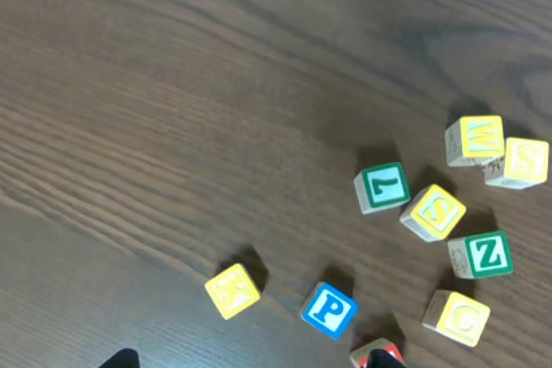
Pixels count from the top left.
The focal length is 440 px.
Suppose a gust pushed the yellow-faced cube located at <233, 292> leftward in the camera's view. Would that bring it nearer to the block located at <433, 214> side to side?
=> no
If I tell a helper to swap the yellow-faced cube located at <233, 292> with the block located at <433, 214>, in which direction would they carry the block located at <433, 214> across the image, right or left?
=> left
